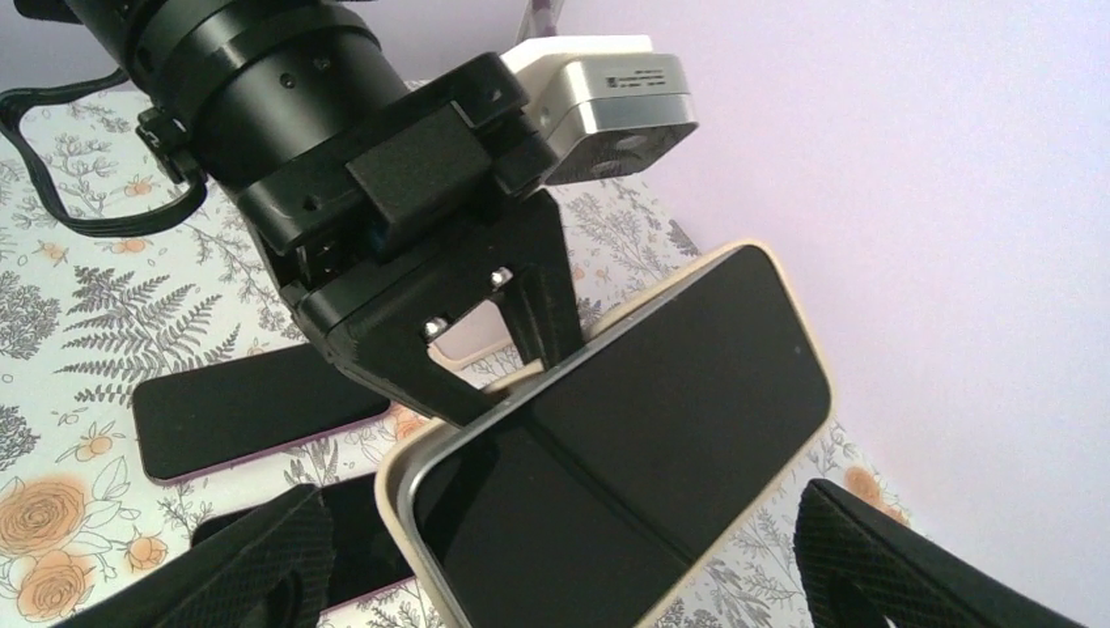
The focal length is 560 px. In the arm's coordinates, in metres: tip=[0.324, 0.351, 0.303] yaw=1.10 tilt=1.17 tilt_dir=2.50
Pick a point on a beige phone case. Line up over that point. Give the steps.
Beige phone case: at (398, 465)
Where the gripper would land: (494, 586)
Gap right in the image ≈ -0.027 m
Gap up in the image ≈ 0.024 m
Image right, in the arm's axes = (cos(yaw), sin(yaw)) = (cos(1.10), sin(1.10)) = (0.454, 0.891)
Image up, in the arm's axes = (-sin(yaw), cos(yaw)) = (-0.891, 0.454)
Move = gap right · image right + gap up · image up = -0.027 · (0.454, 0.891) + 0.024 · (-0.891, 0.454) = (-0.034, -0.013) m
Goal = tip + move = (0.324, 0.351) + (-0.034, -0.013) = (0.290, 0.338) m
Distance to move = √((-0.034)² + (-0.013)²) = 0.036 m
Lined up to begin with (within 0.02 m)? 0.036 ≥ 0.02, so no
